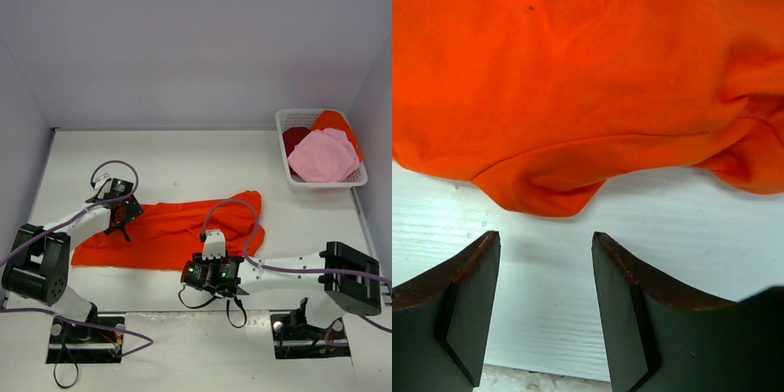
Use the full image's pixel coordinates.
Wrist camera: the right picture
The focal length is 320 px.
axial distance tip to the cloth at pixel x=532, y=81 (millimetres): 49
